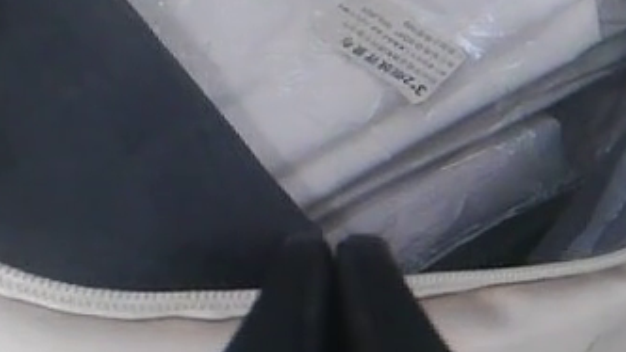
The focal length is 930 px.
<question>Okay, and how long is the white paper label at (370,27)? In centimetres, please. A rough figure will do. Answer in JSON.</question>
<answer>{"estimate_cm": 5}</answer>
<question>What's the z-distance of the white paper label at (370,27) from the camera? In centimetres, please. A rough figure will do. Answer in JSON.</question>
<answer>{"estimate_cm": 33}</answer>
